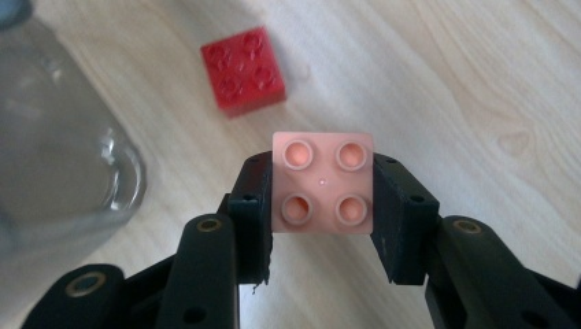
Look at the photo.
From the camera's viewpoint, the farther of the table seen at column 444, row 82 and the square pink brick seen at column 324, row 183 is the table.
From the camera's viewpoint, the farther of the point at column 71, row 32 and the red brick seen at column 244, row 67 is the point at column 71, row 32.
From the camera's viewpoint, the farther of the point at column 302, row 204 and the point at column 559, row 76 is the point at column 559, row 76.
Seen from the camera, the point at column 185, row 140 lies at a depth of 15.1 cm.
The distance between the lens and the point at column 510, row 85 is 14.8 cm.
